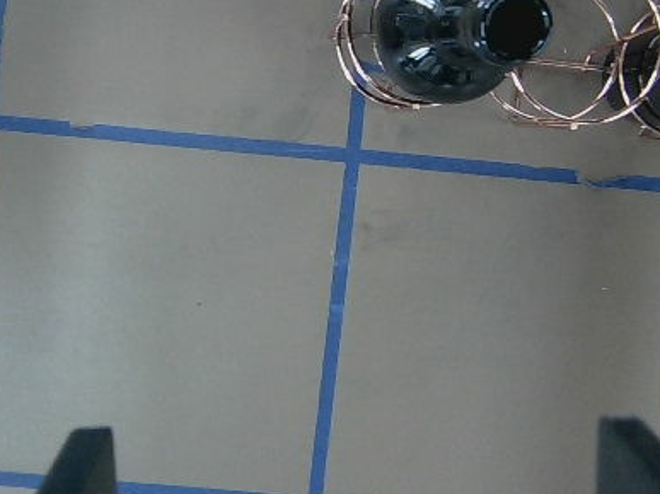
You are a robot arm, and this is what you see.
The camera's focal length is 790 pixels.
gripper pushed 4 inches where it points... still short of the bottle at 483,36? Yes
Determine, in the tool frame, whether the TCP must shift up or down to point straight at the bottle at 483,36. up
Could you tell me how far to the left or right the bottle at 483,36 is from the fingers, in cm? right: 5.5
